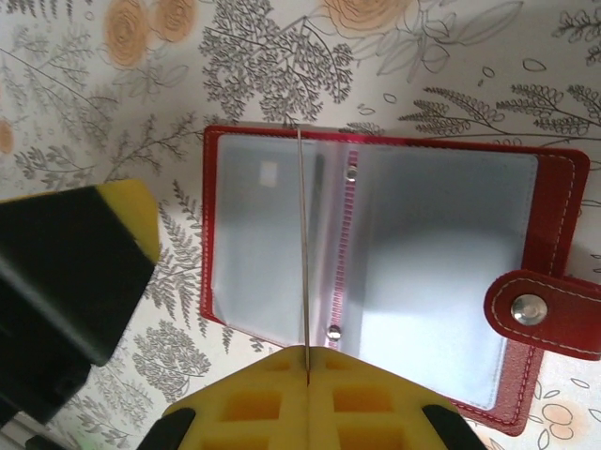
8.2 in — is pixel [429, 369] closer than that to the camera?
Yes.
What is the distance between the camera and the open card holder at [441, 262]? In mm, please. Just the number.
140
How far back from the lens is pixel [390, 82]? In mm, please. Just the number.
141
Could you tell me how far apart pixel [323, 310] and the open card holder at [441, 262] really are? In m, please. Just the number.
0.06
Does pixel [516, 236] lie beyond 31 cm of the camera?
No.
